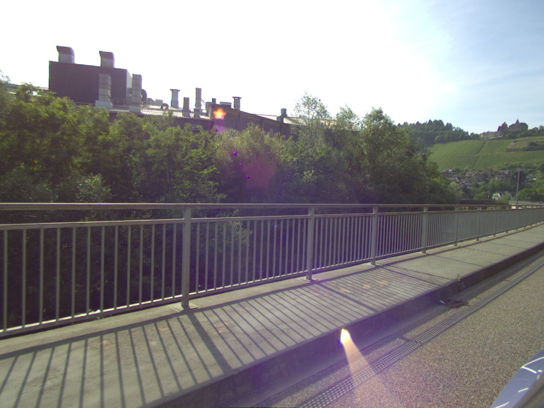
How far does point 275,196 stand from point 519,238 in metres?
21.6

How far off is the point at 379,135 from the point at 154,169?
2982cm

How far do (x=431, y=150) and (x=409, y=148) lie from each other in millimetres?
3219

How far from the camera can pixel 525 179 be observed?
17.9 m

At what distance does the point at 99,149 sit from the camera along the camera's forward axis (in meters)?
22.7

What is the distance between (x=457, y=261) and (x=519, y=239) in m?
6.53

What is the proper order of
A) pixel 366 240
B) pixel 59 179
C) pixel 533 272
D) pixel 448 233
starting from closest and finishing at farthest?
pixel 366 240, pixel 533 272, pixel 448 233, pixel 59 179

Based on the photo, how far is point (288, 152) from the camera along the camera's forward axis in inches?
1582

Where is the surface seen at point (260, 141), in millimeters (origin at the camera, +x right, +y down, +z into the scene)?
(-1123, -5744, 31994)

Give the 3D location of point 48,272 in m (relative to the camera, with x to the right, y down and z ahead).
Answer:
(-9.42, 2.77, 13.98)

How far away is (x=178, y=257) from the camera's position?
18.7 m

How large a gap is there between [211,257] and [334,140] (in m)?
26.8

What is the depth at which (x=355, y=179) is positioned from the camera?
38015mm

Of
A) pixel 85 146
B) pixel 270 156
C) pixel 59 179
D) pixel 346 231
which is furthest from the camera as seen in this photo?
pixel 270 156

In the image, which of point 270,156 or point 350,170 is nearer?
point 270,156

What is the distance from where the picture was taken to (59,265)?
14.3m

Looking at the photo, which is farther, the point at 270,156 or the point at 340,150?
the point at 340,150

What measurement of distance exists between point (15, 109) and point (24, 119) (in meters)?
0.89

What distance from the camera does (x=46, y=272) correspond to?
1361 centimetres

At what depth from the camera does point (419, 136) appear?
47.8 metres

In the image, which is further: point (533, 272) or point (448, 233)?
point (448, 233)

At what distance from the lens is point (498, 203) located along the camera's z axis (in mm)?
13279

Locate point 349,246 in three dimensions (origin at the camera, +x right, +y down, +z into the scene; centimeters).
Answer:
(142, 75, 626)
